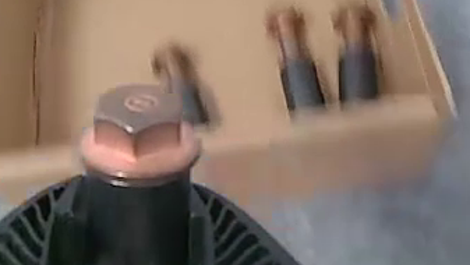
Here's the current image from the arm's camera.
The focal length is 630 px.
Any idea how wide the copper bolt at column 286, row 23 is (millimeters)? 18 mm
If I'm looking through this camera, how far away is the copper bolt at column 286, row 23 (millimeters)? 324 mm
